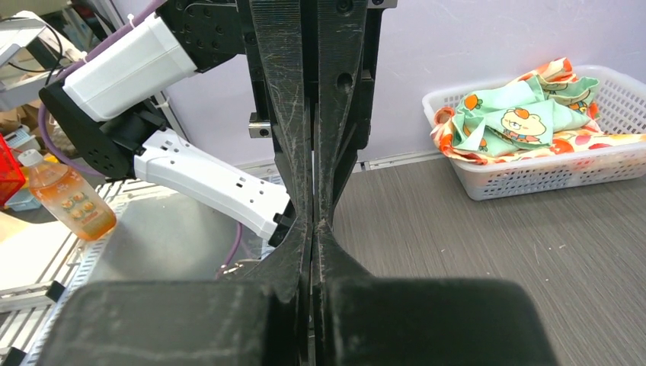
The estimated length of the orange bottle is 0.180 m.
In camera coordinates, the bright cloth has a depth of 0.564 m.
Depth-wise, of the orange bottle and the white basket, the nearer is the white basket.
